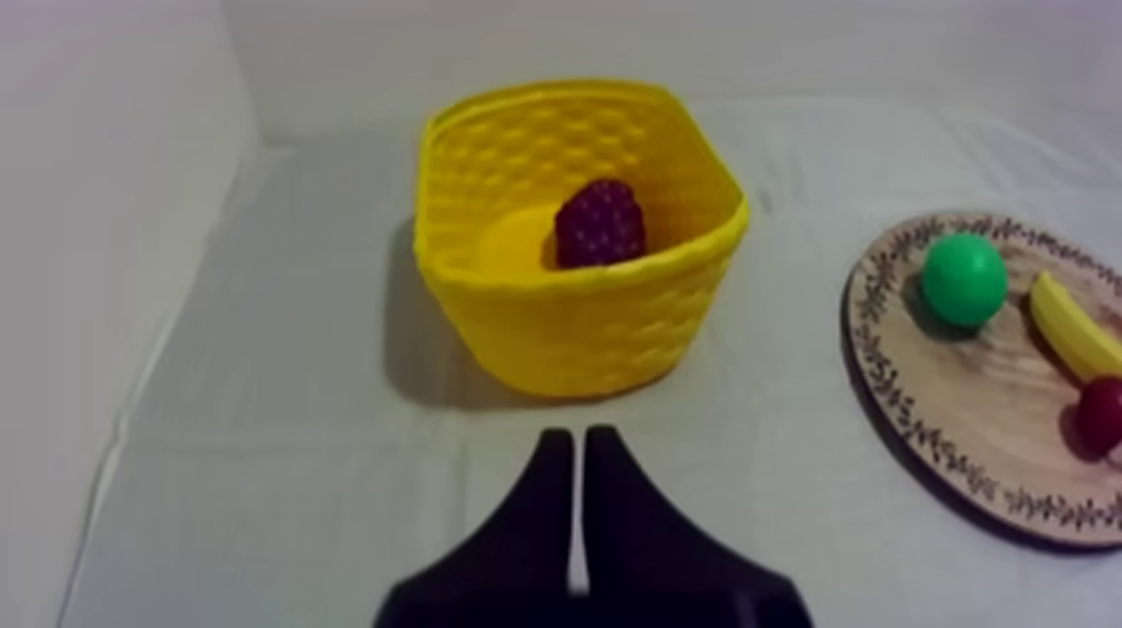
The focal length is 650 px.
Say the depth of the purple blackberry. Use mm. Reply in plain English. Looking through the camera, the purple blackberry is about 455 millimetres away.
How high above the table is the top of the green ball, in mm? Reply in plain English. Measured up from the table, the highest point of the green ball is at 63 millimetres.
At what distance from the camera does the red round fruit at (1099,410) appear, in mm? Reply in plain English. Seen from the camera, the red round fruit at (1099,410) lies at a depth of 310 millimetres.
